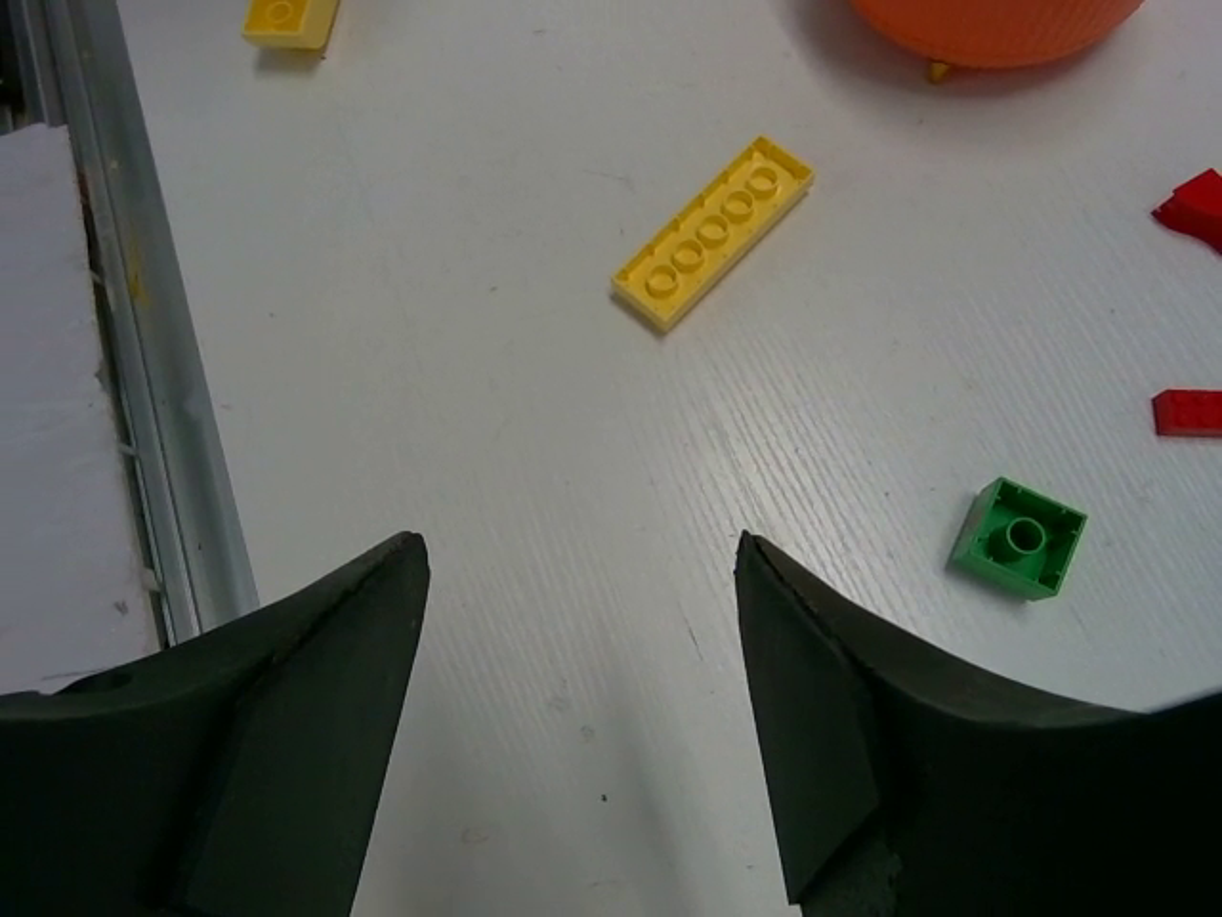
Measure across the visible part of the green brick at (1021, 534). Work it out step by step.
Physical size ≈ 3.4 cm
Opposite edges: (998, 585), (1039, 496)
Size in the image = √((1039 − 998)² + (585 − 496)²) = 98 px
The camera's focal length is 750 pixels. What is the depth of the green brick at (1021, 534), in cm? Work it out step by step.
Distance from the camera = focal length × physical size / size in the image = 750 × 3.4 / 98 = 26.0 cm
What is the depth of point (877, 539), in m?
0.28
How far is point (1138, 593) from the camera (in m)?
0.27
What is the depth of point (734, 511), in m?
0.29
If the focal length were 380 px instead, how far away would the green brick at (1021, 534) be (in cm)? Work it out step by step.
Distance from the camera = focal length × physical size / size in the image = 380 × 3.4 / 98 = 13.2 cm
